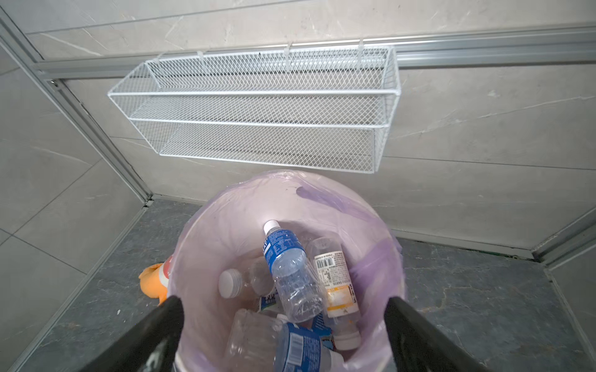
### The white cap at (230, 278) is not as close as the white bottle at (342, 312) to which side edge of the photo, left or right?
1: left
2: right
2

### If the white bottle at (342, 312) and the white cap at (230, 278) got mixed up and traded places, where would the white cap at (230, 278) sit relative to the white bottle at (342, 312) afterward, left or right?
1: right
2: left
1

